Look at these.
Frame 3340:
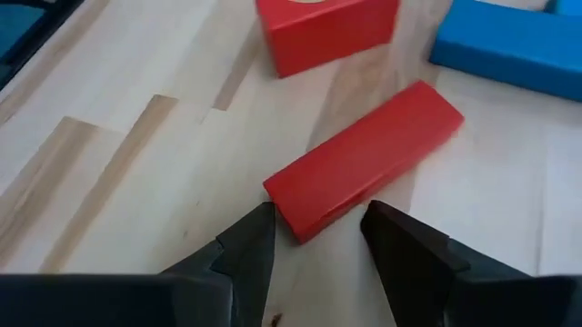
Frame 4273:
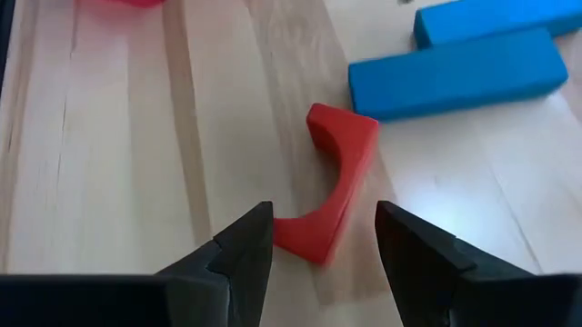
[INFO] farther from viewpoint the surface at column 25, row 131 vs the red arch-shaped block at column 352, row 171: surface at column 25, row 131
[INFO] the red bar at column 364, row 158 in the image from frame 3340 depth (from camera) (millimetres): 100
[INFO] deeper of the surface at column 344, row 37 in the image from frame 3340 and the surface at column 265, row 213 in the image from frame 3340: surface at column 344, row 37 in the image from frame 3340
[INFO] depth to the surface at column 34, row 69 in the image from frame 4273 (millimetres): 207
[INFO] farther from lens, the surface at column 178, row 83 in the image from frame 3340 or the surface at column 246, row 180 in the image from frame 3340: surface at column 178, row 83 in the image from frame 3340
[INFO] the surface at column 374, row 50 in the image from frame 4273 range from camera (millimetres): 162
